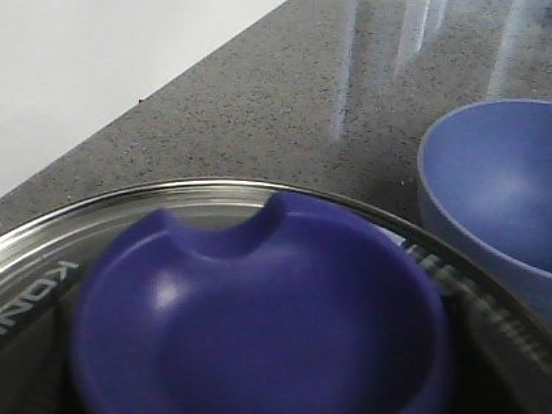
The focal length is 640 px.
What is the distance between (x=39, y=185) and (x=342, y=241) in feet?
1.10

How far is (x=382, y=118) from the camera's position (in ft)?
1.59

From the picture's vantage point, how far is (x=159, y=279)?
113 mm

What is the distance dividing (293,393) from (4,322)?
8.7 centimetres

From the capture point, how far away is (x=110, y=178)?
42.1cm

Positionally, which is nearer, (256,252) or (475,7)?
(256,252)

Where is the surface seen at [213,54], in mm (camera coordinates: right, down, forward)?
(-53, -129, 537)

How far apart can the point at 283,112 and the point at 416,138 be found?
100 mm

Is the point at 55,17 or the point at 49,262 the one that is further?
the point at 55,17

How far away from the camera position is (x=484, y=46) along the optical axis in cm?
57.0

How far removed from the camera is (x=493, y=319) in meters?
0.18

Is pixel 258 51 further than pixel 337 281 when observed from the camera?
Yes

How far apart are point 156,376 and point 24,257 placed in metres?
0.09

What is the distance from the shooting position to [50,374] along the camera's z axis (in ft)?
0.28

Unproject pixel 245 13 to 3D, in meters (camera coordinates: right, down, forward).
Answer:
(-0.027, -0.175, 0.574)

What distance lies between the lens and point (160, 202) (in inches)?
7.54

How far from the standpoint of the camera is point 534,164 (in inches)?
16.25

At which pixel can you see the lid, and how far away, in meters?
[261, 346], 0.110 meters
